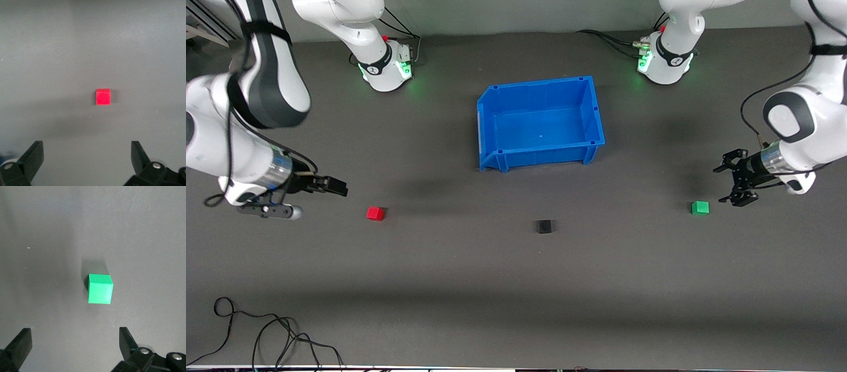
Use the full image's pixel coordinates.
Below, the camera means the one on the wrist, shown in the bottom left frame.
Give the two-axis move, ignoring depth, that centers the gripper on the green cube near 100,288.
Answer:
right 0.032 meters, up 0.046 meters
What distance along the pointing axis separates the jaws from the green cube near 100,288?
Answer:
~0.059 meters
